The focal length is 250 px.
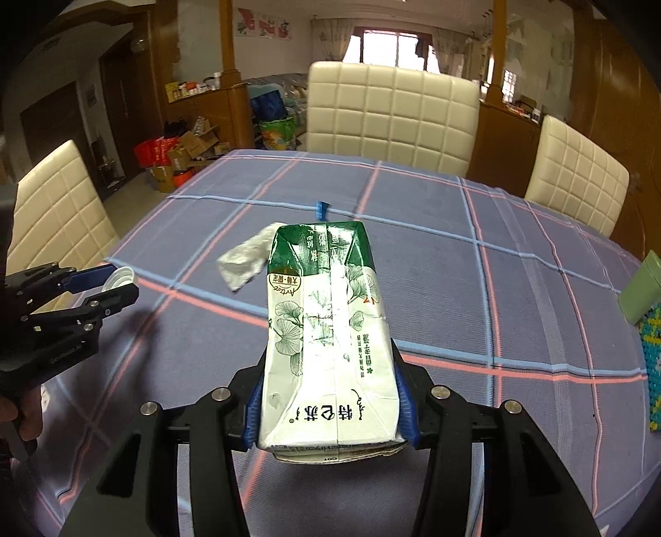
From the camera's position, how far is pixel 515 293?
0.220 metres

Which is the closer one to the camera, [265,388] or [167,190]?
[265,388]

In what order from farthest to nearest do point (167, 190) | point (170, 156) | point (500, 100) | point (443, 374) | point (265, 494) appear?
1. point (167, 190)
2. point (170, 156)
3. point (500, 100)
4. point (443, 374)
5. point (265, 494)

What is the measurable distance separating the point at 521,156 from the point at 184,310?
198.9 cm

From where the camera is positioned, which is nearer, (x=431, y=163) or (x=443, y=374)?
(x=443, y=374)

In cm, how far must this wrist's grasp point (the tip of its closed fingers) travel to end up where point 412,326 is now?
9.5

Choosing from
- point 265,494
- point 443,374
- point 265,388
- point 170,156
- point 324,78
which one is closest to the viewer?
point 265,388

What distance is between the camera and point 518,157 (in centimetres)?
124.5

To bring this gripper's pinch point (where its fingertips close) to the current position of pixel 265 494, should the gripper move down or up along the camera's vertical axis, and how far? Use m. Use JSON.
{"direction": "down", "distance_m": 0.096}

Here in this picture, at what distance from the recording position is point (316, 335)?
0.322 feet

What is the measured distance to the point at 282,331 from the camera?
0.321ft

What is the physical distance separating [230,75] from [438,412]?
2.412 metres

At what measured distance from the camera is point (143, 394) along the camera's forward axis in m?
0.148

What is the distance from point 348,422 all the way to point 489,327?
18.1 centimetres

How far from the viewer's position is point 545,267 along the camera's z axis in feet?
0.813

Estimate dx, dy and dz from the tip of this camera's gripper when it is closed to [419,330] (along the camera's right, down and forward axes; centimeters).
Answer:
(7.2, 0.4, 6.6)

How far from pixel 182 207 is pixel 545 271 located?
1.709 ft

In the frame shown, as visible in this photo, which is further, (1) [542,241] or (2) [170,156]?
(2) [170,156]

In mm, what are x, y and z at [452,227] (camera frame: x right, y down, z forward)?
(155, -67, 292)

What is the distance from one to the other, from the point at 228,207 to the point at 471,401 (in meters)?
0.353

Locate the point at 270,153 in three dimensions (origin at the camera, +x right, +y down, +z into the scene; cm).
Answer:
(-12.2, -26.0, 46.1)

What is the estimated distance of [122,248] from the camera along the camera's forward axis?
0.270 metres

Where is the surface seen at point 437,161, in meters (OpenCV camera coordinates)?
(0.243, -0.270, 0.495)

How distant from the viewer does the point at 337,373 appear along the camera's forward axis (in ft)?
0.290

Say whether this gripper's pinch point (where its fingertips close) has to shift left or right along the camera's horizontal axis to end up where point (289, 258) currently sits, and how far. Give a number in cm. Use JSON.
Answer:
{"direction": "left", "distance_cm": 2.0}

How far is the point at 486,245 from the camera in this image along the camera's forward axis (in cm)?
27.2

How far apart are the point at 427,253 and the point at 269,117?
2.618 metres
